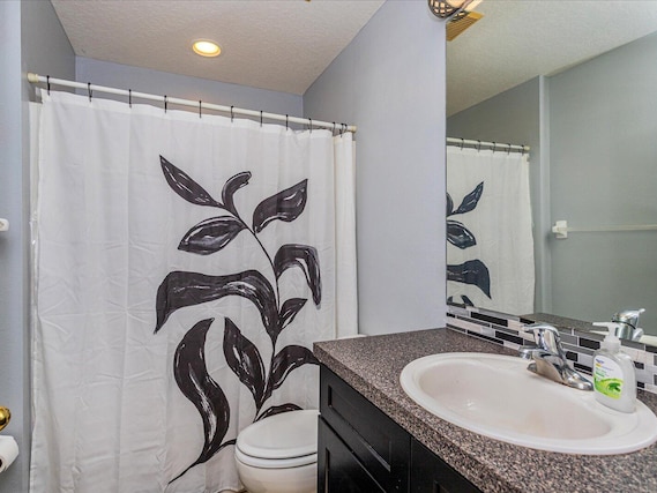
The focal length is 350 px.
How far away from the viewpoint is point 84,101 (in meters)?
1.43

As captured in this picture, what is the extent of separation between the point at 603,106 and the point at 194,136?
5.05 ft

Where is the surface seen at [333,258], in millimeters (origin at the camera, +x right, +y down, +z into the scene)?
(22, 64, 1917)

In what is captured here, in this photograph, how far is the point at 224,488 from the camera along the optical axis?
169 cm

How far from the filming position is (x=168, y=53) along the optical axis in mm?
2103

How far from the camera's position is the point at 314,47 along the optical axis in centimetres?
208

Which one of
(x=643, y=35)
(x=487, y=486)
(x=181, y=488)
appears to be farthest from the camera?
(x=181, y=488)

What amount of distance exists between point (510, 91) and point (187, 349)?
5.55ft

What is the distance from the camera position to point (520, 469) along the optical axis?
0.53 metres

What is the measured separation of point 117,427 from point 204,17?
6.71ft

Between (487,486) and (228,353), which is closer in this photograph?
(487,486)

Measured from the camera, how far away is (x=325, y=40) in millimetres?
2005

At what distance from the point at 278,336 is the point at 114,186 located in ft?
3.47

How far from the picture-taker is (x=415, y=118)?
1.52 metres

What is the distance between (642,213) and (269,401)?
1.68 metres

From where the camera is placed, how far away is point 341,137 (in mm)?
1940

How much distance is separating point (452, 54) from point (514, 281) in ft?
2.89

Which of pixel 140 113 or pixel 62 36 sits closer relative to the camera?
pixel 140 113

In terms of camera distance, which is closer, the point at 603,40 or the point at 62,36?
the point at 603,40

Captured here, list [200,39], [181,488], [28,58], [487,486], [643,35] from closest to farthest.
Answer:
1. [487,486]
2. [643,35]
3. [28,58]
4. [181,488]
5. [200,39]

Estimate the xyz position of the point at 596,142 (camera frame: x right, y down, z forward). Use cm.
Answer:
(72, -28, 97)

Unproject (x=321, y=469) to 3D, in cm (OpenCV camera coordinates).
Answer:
(-2, 72, 111)

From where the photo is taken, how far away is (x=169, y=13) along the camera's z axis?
174 cm
